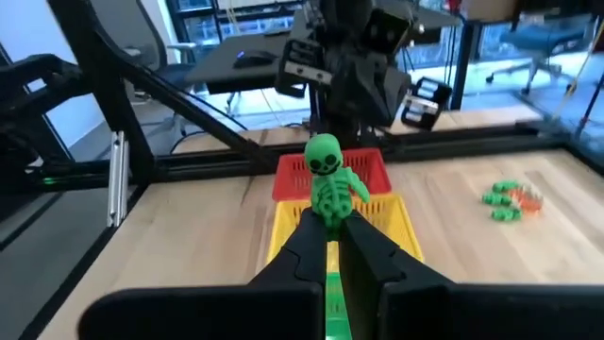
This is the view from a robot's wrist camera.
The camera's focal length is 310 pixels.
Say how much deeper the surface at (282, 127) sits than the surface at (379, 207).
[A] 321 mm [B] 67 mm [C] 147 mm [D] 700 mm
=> A
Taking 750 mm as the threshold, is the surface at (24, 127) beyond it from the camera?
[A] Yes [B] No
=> B
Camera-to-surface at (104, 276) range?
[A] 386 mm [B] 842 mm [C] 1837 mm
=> A
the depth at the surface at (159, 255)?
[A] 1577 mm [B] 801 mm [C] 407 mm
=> C
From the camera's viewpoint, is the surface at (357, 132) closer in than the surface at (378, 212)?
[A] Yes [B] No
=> B
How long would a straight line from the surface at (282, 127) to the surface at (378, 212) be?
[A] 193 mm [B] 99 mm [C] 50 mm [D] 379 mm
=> D
